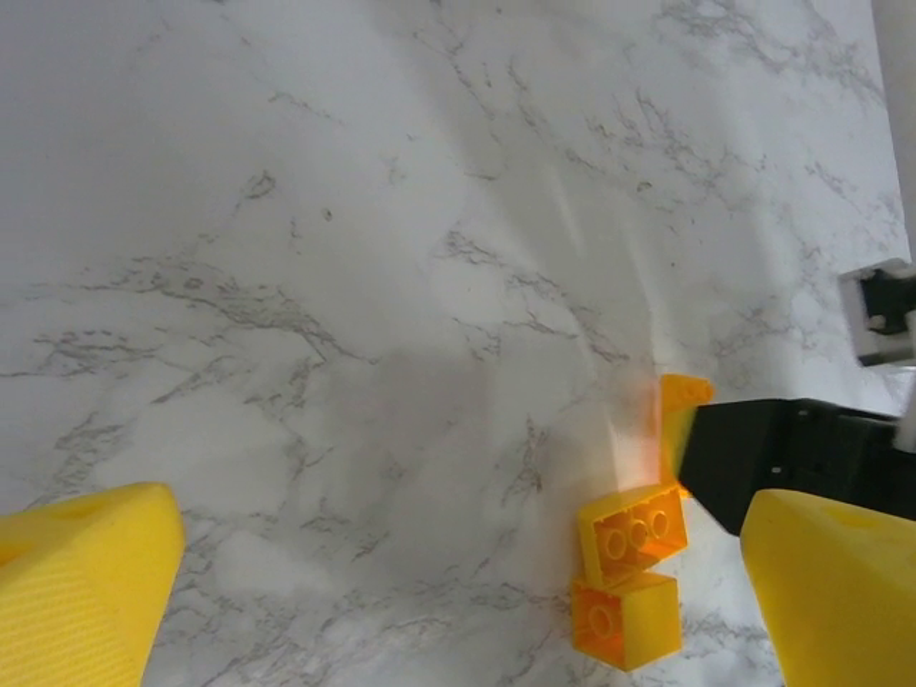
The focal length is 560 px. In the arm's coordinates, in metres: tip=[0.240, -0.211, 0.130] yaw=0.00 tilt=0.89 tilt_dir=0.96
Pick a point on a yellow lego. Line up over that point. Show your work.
Yellow lego: pixel (627, 623)
Where the gripper would land: (262, 475)
Error right in the image: about 0.147 m
Error up in the image: about -0.063 m
Image right, in the arm's axes = (cos(yaw), sin(yaw)) = (cos(0.00), sin(0.00)) = (1.000, 0.000)
Image up, in the arm's axes = (-sin(yaw), cos(yaw)) = (0.000, 1.000)
Move = error right * image right + error up * image up = 0.147 * (1.000, 0.000) + (-0.063) * (0.000, 1.000) = (0.147, -0.063) m
Target = tip + move = (0.240, -0.211) + (0.147, -0.063) = (0.387, -0.274) m
Distance to move = sqrt(0.147^2 + (-0.063)^2) = 0.160 m
Lined up already (within 0.02 m)? 0.160 >= 0.02, so no
